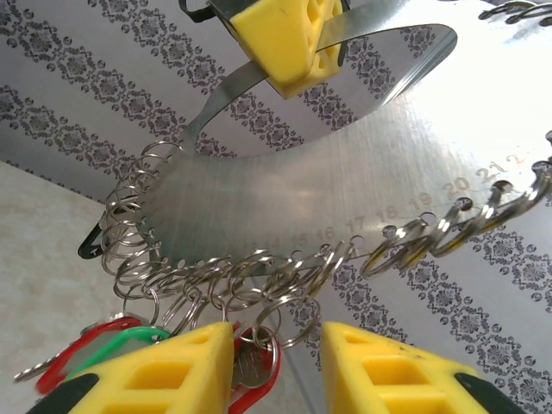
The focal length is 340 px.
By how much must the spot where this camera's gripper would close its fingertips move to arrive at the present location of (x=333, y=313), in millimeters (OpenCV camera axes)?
(130, 199, 679)

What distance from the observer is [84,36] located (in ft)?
1.91

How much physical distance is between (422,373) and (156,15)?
705 millimetres

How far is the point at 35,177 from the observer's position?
0.62 m

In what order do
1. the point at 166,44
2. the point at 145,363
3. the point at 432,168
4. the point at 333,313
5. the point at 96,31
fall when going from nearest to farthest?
the point at 145,363
the point at 432,168
the point at 96,31
the point at 166,44
the point at 333,313

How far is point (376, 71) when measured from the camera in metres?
0.84

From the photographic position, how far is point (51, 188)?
0.63m

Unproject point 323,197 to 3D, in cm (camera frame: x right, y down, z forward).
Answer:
(1.5, -0.4, 11.1)

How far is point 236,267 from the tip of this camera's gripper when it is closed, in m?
0.03

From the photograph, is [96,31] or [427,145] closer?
[427,145]

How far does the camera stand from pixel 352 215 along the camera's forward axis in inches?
4.03

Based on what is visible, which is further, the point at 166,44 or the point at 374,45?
the point at 374,45

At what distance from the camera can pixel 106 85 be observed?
25.21 inches

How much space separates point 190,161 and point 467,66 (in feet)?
0.37

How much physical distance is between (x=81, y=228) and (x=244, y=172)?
58.2 cm

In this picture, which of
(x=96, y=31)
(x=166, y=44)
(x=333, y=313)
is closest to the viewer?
(x=96, y=31)

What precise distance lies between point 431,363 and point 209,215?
0.302 feet

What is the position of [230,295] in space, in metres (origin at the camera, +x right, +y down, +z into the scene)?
(-0.016, 0.029, 0.116)

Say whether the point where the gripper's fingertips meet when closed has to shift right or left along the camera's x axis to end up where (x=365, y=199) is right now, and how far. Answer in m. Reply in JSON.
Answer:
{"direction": "right", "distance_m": 0.026}

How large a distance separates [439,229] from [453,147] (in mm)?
27

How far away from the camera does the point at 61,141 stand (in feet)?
2.18

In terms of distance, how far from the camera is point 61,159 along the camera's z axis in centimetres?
68.5

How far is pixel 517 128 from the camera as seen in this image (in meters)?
0.09

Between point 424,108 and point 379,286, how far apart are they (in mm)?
675

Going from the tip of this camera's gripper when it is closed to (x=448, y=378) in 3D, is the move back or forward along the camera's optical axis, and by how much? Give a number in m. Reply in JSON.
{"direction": "back", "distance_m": 0.032}

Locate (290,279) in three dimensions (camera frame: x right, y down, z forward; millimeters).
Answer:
(4, 21, 104)

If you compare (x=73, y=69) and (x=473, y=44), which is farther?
(x=73, y=69)
